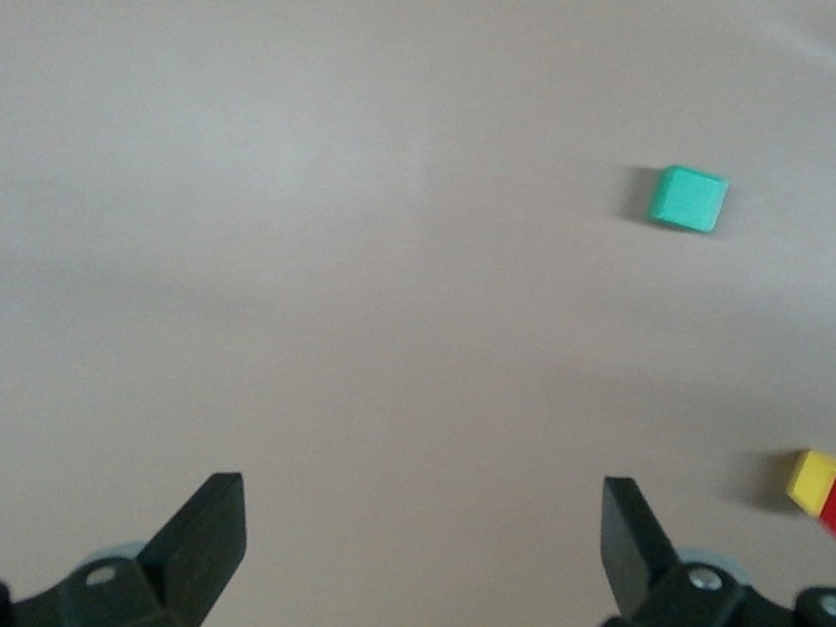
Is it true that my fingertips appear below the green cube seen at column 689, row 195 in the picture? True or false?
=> True.
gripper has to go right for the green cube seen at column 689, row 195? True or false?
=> true
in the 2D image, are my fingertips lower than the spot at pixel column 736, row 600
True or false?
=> False.
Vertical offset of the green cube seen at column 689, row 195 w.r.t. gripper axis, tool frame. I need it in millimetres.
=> 108 mm up in the tool frame.
